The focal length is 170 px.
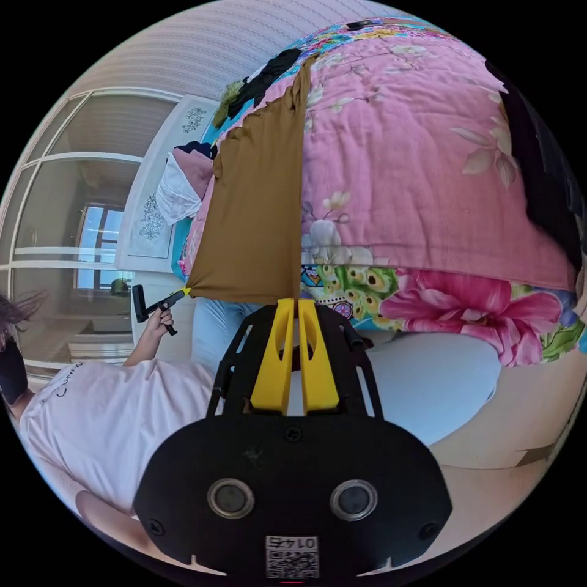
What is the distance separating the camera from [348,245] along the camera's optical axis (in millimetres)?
196

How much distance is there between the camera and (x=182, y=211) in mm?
663

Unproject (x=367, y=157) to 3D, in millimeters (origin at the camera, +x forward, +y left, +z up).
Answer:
(158, -90, 178)

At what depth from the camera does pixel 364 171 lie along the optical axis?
164 millimetres

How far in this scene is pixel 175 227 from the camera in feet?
3.35

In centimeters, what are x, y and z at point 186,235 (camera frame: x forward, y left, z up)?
(83.3, 63.0, 37.3)

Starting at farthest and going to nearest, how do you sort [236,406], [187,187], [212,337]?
[187,187], [212,337], [236,406]

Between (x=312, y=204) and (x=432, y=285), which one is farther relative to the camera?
(x=312, y=204)

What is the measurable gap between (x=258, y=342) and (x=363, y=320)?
0.18 meters

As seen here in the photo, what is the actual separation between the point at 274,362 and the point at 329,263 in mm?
177

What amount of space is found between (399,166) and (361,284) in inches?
5.86

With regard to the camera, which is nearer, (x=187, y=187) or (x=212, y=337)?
(x=212, y=337)

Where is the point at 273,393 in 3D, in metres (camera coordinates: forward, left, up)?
(0.062, 0.009, -0.037)

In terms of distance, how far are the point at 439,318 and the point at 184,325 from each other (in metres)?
1.67

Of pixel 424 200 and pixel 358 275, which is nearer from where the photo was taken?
pixel 424 200

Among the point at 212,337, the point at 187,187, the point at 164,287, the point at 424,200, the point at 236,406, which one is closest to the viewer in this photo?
the point at 236,406

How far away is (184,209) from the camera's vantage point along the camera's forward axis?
0.66 metres

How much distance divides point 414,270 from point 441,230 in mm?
50

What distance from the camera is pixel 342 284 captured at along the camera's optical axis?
225mm

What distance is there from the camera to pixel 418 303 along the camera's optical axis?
0.544 feet

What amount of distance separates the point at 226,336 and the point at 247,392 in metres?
0.44

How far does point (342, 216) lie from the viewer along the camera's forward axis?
7.57 inches

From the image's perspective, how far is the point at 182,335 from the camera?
1.34 m
